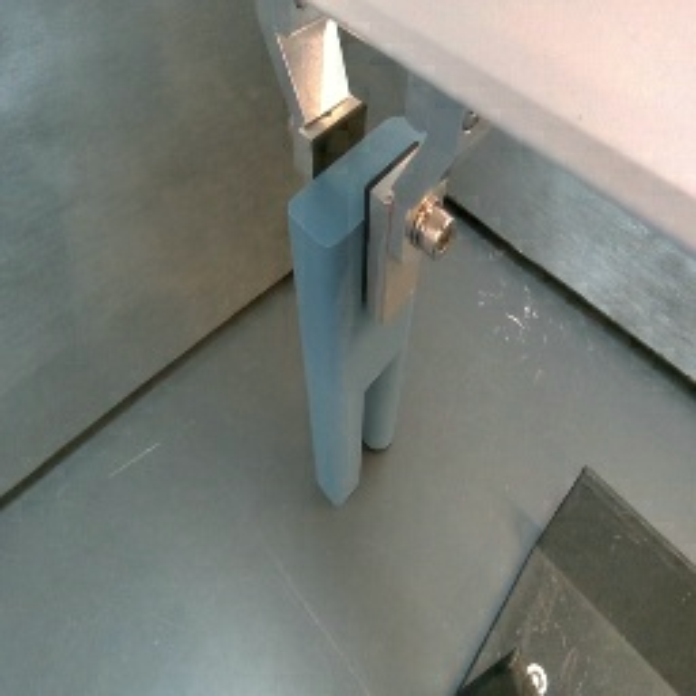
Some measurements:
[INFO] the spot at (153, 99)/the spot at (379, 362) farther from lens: the spot at (153, 99)
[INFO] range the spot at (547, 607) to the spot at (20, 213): 0.310 m
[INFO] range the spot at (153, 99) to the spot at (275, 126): 0.081 m
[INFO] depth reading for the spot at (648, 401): 0.279 m
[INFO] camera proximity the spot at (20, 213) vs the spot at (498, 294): the spot at (20, 213)
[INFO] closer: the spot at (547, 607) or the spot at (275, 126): the spot at (547, 607)
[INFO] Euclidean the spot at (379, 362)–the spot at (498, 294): 0.168 m
